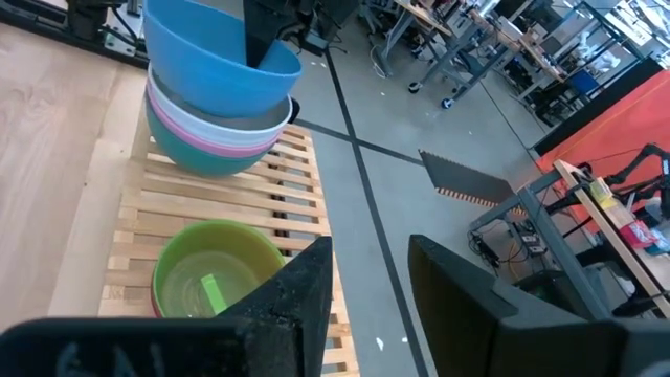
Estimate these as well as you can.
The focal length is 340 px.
Q1. I need the distance between the fingertips and the white bowl located at (241, 131). Report lengths in millimeters. Number only.
A1. 248

Q2. What side-to-side motion aligns the claw with the teal bowl located at (205, 163)? Report lengths in millimeters.
A2. left by 148

Q3. From the fingertips, how far forward (along the gripper axis) is the teal bowl located at (205, 163)? Report lengths in millimeters. Number only.
A3. 243

Q4. Is the pink bowl located at (236, 152) at a distance of less than 620 millimeters from the tips of the gripper fingers? Answer yes or no.
A4. Yes.

